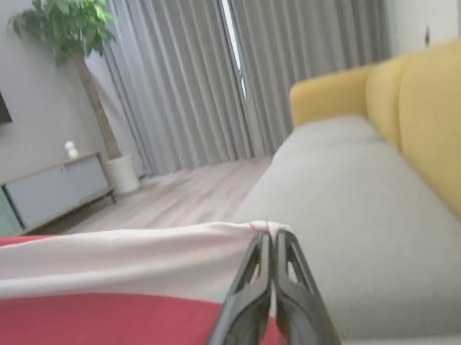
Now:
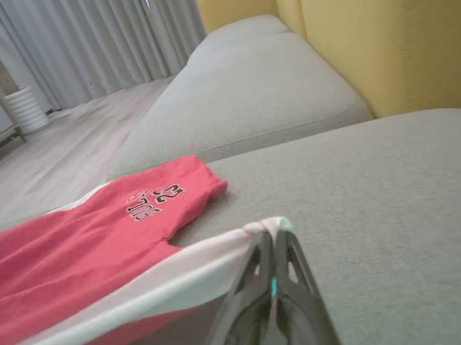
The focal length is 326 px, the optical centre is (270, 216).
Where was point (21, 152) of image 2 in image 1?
[108, 212]
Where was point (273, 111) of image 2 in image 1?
[380, 269]
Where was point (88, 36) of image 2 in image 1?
[188, 117]
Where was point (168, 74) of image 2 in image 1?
[252, 155]
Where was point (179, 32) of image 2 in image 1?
[269, 122]
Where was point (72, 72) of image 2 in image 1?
[168, 145]
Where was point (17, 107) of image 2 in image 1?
[115, 172]
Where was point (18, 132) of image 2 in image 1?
[110, 192]
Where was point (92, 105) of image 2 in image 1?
[179, 176]
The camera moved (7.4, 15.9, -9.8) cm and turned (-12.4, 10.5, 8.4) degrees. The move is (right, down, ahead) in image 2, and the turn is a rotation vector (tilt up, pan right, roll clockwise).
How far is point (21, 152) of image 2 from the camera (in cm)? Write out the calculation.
Match in image 1: (108, 212)
Lens distortion: too large to triangulate
Depth ≈ 248.8 cm
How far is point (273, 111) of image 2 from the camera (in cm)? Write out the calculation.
Match in image 1: (380, 269)
Lens distortion: small
Without the rotation = (380, 269) rotated by (12.4, -10.5, -8.4) degrees = (317, 186)
Parallax in y = 186 - 111 = 75 px
Pixels from centre = 186 - 216 = -30 px
Depth = (focal length · move down - pixels from centre · move ahead) / parallax = (326 · 15.9 - (-30) · (-9.8)) / 75 = (5183.4 - 294) / 75 = 4889.4 / 75 = 65.2 cm
